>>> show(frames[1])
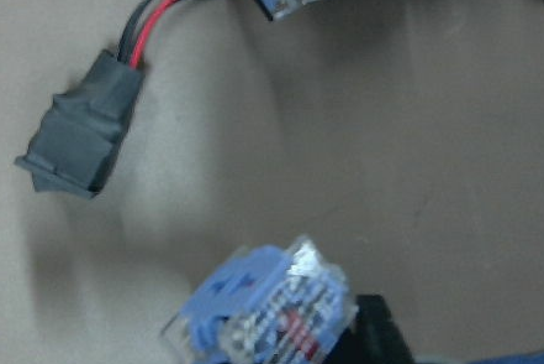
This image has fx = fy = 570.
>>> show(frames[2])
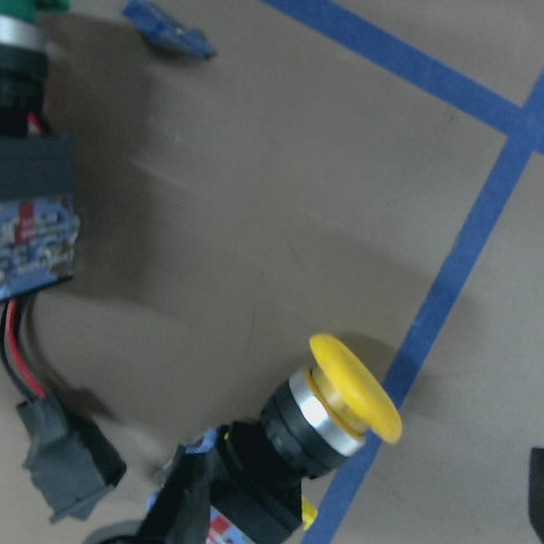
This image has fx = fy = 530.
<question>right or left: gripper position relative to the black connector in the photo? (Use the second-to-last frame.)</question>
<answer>right</answer>
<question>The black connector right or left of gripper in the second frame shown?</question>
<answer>left</answer>
